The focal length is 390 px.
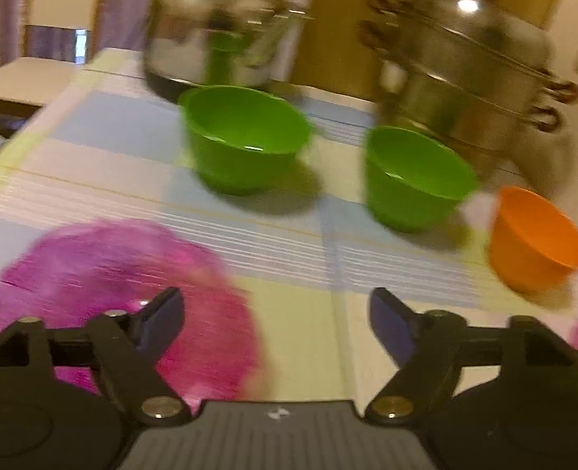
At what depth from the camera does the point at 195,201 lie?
1.395 ft

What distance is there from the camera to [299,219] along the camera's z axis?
45.2 cm

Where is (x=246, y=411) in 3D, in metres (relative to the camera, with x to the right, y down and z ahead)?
(-0.007, 0.030, 0.062)

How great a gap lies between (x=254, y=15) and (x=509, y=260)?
1.464 feet

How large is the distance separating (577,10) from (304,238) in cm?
70.0

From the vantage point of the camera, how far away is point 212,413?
6.1 centimetres

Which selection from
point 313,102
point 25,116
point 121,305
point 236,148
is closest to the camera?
point 121,305

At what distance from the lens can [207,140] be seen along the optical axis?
363 millimetres

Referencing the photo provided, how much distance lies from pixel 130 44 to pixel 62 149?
4.068ft

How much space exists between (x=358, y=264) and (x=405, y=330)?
31.4 cm

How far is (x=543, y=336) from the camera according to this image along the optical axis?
0.08 metres

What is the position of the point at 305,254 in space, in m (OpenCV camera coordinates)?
(0.018, 0.021, 0.415)

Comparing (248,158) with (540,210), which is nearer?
(248,158)

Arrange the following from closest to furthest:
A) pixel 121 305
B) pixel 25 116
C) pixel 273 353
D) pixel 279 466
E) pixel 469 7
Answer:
pixel 279 466 → pixel 121 305 → pixel 273 353 → pixel 469 7 → pixel 25 116

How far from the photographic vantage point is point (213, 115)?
477 millimetres

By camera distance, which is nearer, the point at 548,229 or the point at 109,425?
the point at 109,425

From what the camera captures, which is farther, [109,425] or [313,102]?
[313,102]

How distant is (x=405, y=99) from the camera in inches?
21.00

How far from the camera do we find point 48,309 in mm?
236

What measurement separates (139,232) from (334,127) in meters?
0.43

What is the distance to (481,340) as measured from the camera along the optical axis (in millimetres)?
87

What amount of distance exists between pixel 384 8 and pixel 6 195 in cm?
57.3

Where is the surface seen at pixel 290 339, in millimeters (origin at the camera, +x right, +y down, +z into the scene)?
(2, 91, 334)
